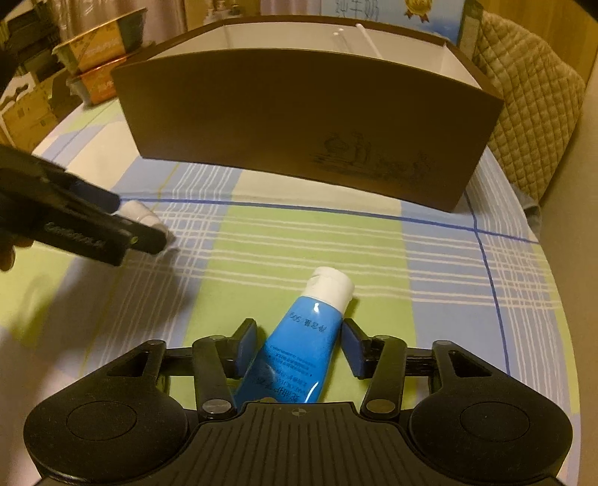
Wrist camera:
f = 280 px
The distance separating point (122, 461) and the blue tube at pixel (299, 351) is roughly 9 centimeters.
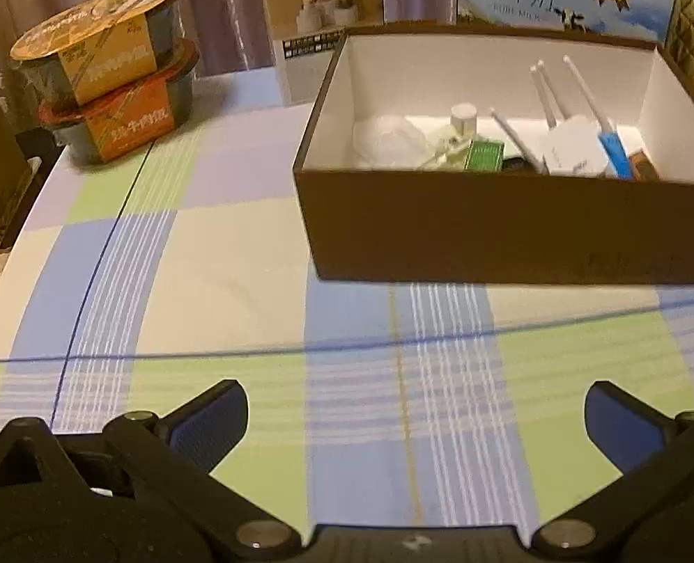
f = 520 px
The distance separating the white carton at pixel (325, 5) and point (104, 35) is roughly 26 centimeters.
